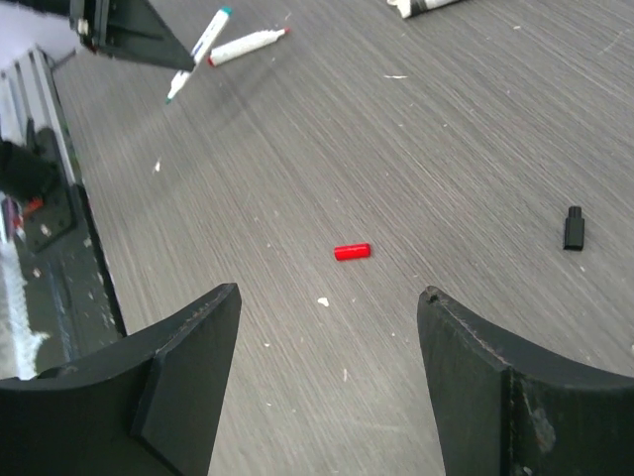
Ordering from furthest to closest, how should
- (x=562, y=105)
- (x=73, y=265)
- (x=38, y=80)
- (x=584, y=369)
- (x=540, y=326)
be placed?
(x=38, y=80), (x=73, y=265), (x=562, y=105), (x=540, y=326), (x=584, y=369)

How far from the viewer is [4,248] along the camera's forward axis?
0.558 meters

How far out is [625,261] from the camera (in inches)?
11.73

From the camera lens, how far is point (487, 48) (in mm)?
409

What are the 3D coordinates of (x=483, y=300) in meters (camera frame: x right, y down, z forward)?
(0.129, 0.048, 0.324)

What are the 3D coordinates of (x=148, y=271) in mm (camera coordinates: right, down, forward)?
(-179, 35, 460)

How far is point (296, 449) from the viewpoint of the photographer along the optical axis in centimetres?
33.5

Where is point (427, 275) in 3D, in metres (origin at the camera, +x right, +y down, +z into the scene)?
(0.091, 0.031, 0.348)

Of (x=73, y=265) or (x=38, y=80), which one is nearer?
(x=73, y=265)

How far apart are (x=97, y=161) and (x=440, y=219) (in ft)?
1.463

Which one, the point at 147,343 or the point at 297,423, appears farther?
the point at 297,423

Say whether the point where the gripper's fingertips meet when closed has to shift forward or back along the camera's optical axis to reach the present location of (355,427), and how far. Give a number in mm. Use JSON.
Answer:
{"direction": "forward", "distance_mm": 175}

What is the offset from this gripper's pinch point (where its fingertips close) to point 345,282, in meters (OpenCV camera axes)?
(0.022, 0.019, 0.223)

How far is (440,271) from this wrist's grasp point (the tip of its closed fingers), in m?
0.219

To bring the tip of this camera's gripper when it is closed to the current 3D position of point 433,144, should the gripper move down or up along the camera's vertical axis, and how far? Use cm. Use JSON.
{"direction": "up", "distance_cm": 10.6}

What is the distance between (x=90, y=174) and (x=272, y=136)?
10.26 inches

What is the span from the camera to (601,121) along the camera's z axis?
1.122ft

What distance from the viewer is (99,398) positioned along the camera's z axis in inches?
2.53

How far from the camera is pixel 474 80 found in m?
0.401

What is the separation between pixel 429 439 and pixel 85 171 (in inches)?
20.39

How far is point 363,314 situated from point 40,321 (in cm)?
37.3

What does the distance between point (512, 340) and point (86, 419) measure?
0.082 meters

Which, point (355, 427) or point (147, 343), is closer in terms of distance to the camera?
point (147, 343)

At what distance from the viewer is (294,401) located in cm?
35.0

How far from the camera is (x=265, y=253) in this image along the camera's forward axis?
1.358 ft

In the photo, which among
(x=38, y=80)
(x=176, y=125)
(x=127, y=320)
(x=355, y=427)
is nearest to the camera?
(x=355, y=427)

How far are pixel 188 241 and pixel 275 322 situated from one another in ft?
0.465
